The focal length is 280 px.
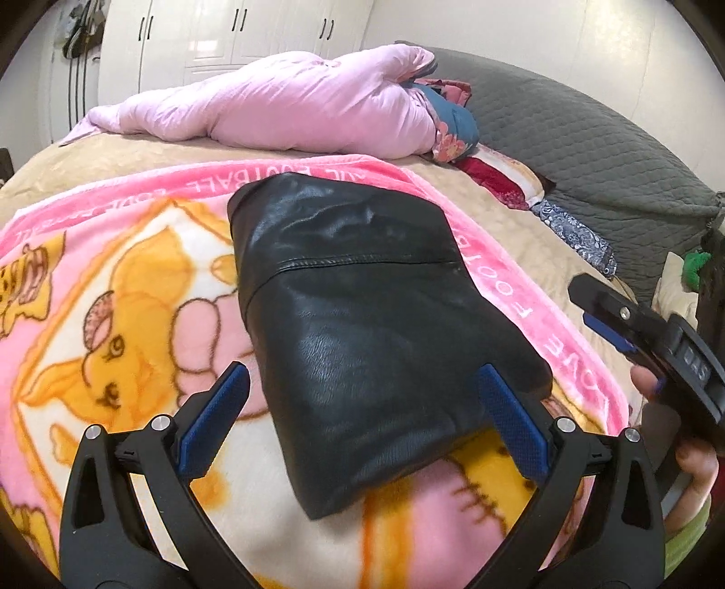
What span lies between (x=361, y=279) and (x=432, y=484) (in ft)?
0.57

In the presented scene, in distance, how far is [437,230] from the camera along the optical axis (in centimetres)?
26.3

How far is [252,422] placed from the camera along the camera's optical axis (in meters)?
0.19

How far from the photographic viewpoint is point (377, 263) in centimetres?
21.4

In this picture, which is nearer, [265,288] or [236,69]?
[265,288]

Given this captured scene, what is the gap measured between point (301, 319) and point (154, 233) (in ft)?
1.02

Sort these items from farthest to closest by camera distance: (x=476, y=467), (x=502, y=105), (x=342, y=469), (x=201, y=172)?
(x=502, y=105)
(x=201, y=172)
(x=476, y=467)
(x=342, y=469)

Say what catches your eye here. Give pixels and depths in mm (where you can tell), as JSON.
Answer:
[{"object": "black leather garment", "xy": [362, 326], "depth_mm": 168}, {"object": "grey quilted headboard", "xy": [611, 150]}, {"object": "rolled lilac duvet", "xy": [295, 104], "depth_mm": 557}, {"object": "pink cartoon blanket", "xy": [113, 317]}]

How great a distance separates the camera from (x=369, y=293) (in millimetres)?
189

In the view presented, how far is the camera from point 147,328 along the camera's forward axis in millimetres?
218

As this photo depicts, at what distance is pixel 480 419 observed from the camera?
0.15 m

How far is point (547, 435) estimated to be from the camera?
0.06 metres

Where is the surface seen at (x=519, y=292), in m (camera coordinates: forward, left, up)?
(0.407, -0.256, -0.006)

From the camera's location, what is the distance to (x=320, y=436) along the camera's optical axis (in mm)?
124

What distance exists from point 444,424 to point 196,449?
12.5 centimetres

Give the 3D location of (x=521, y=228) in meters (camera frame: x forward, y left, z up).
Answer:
(0.670, -0.438, 0.166)

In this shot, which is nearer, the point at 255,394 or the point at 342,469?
the point at 342,469

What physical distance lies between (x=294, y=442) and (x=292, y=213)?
0.18m
